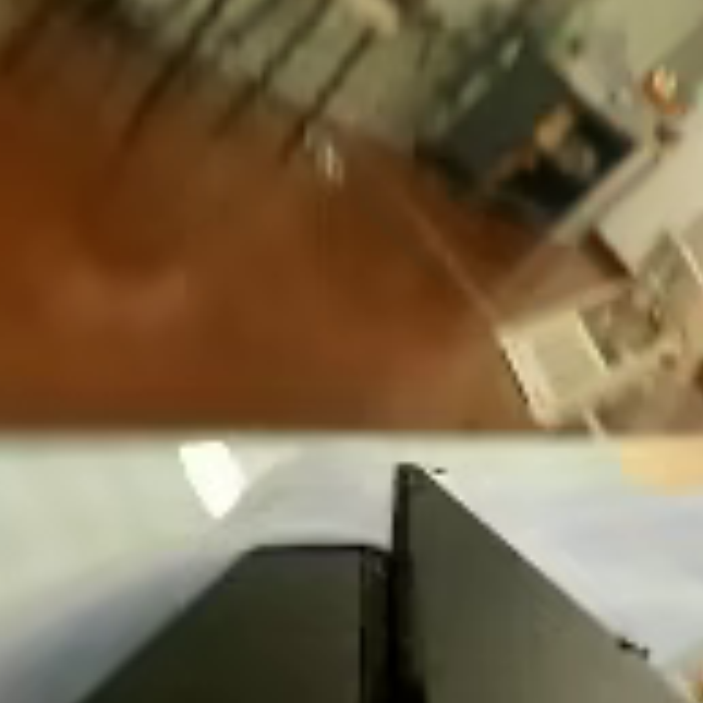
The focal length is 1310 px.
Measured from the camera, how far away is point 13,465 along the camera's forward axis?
3.090 ft

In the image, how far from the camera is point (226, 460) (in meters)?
1.170

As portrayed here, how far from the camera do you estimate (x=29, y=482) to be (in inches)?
37.16

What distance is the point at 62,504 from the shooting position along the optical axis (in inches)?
37.67
